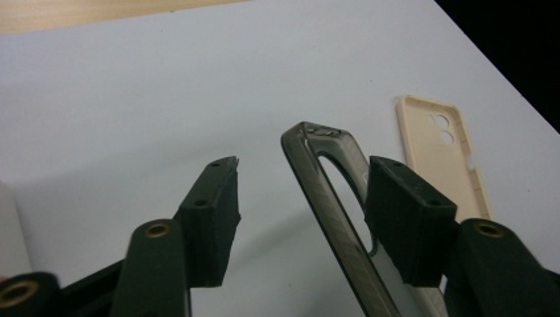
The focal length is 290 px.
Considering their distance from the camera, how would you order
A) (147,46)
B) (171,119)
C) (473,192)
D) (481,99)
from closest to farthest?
(171,119), (147,46), (473,192), (481,99)

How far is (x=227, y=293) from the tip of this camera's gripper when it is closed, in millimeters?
123

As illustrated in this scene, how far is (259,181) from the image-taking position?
23.4cm

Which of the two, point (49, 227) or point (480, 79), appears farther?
point (480, 79)

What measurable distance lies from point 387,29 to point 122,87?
32.6 cm

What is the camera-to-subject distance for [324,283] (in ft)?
0.703

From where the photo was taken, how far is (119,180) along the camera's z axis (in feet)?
0.663

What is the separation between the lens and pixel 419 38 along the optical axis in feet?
1.268

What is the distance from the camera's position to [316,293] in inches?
8.24

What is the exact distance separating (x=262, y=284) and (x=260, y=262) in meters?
0.015

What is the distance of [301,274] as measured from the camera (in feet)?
0.696

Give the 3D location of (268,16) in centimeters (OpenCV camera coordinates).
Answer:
(-1.3, -16.0, 32.2)

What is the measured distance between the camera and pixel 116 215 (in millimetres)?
192

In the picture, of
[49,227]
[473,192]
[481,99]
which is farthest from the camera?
[481,99]

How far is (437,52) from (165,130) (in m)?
0.364

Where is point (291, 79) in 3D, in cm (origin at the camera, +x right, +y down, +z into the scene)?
(1.1, -8.0, 29.1)

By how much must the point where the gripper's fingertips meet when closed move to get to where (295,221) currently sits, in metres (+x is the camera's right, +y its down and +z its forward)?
(0.003, 0.042, 0.115)

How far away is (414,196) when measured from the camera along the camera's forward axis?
74 millimetres

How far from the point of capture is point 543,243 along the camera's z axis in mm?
293

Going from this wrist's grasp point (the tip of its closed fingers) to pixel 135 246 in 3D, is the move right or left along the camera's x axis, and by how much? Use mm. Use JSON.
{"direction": "left", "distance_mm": 41}

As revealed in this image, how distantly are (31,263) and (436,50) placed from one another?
46.9cm

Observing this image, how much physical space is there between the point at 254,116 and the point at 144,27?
0.134m

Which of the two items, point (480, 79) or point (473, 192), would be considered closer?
point (473, 192)

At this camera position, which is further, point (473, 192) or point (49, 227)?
point (473, 192)

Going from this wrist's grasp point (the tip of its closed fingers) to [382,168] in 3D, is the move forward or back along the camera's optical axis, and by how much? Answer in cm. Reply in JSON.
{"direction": "back", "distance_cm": 2.2}

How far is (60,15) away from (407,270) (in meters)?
0.348

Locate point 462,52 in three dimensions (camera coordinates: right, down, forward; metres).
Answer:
(0.259, -0.151, 0.402)
